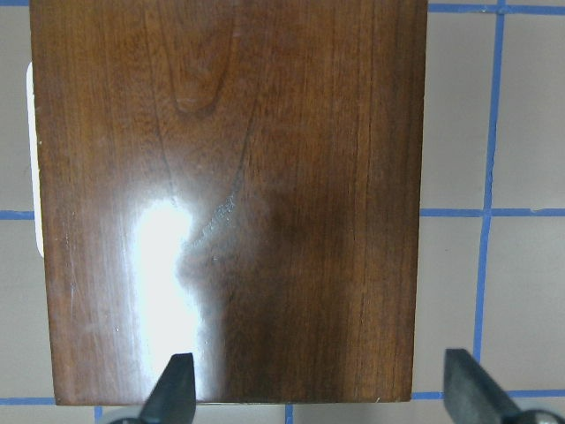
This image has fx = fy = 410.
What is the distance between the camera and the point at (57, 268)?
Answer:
around 28.1 cm
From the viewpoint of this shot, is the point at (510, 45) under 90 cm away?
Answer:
yes
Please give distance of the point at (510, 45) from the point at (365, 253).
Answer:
around 36.9 cm
